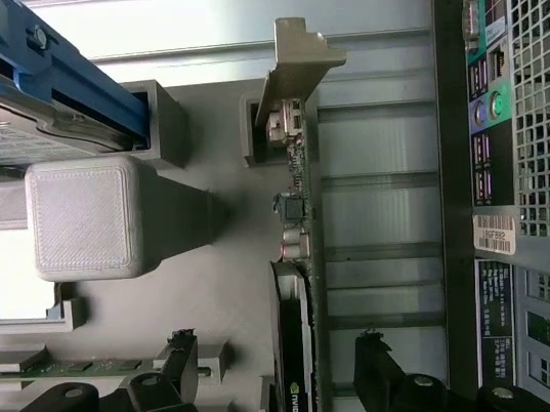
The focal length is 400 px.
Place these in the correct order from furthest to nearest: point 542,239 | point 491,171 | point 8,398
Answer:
point 8,398 > point 491,171 > point 542,239

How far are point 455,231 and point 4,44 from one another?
20.6 cm

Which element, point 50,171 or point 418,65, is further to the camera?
point 418,65

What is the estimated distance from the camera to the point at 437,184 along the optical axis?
0.755 feet

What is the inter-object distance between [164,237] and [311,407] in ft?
0.302

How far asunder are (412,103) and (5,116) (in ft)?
0.644

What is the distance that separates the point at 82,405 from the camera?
3.54 inches

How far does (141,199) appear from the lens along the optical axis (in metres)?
0.094

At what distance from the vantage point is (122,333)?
0.754 feet

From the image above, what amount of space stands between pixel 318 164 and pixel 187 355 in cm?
13.6

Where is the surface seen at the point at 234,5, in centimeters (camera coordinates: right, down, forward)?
(-2.4, -11.6, 23.7)

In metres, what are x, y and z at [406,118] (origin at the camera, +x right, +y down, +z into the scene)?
(0.073, -0.049, 0.231)

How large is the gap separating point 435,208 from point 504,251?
50 mm

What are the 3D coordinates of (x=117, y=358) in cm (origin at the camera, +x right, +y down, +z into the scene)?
(-9.4, 9.0, 23.0)

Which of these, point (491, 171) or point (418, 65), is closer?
point (491, 171)

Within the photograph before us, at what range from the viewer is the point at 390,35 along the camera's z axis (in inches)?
9.15

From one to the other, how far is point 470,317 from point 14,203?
10.45 inches

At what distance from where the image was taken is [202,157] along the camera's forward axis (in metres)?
0.231

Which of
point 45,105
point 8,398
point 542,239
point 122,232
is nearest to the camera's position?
point 122,232

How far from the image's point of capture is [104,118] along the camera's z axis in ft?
0.506

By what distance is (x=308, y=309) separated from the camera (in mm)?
152

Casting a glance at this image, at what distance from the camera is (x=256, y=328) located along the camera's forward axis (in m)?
0.229

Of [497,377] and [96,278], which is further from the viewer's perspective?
[497,377]
